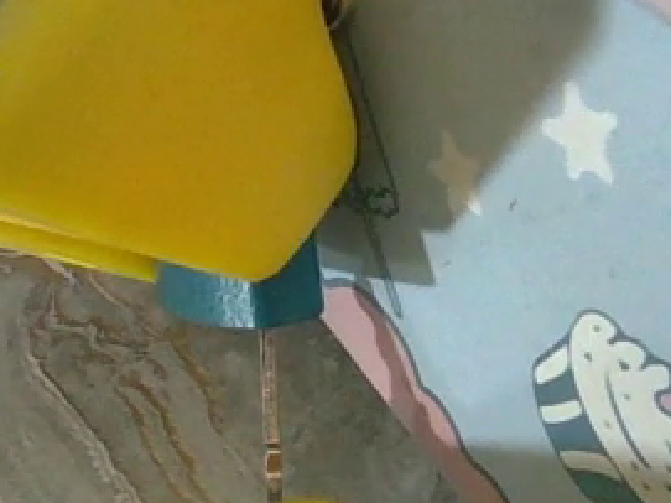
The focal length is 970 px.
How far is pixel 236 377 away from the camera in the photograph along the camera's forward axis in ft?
0.507

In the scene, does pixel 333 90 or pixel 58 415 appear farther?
pixel 58 415

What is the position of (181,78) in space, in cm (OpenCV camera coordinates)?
(-1.1, -1.2, 6.5)

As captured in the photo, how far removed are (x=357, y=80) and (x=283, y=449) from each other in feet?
0.247

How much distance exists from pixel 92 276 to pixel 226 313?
0.262 ft

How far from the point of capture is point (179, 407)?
0.153 metres

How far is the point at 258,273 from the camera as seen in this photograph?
0.083m

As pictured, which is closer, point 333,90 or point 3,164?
point 3,164

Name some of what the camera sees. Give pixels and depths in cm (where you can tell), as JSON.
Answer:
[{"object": "padlock", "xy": [243, 296], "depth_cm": 8.9}, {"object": "key", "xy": [268, 439]}]

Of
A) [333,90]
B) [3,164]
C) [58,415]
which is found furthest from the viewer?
[58,415]

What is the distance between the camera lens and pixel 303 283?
3.62 inches

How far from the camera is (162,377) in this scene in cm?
15.5

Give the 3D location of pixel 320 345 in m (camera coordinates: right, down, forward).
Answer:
(-0.003, 0.015, 0.157)

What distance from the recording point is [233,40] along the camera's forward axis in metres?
0.068

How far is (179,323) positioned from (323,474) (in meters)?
0.035

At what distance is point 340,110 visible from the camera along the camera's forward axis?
0.082 metres

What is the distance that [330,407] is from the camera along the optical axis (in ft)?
0.498

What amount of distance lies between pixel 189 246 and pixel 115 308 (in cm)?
9.3
